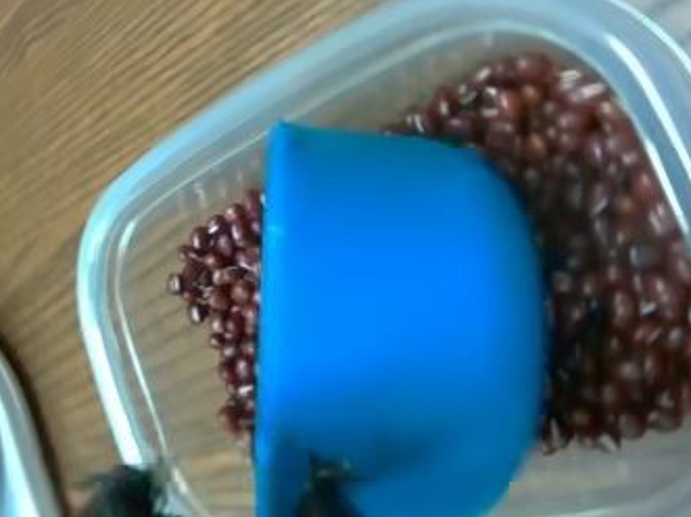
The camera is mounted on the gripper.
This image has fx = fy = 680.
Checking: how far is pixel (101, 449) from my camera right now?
12.0 in

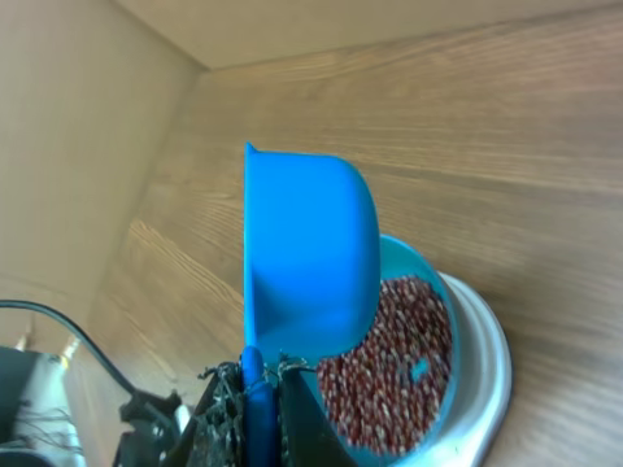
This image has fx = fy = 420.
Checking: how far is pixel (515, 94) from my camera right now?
15.7 in

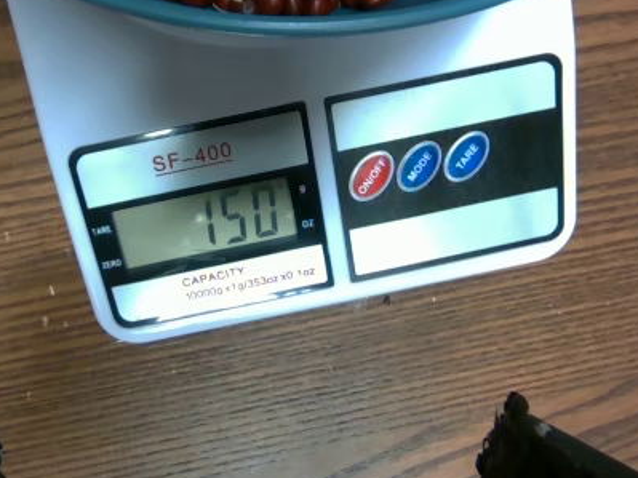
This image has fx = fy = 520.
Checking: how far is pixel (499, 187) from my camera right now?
6.5 in

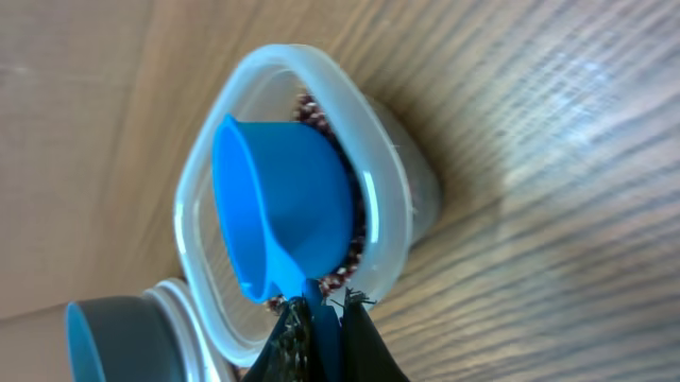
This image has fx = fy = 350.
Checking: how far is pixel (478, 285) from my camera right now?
6.5 in

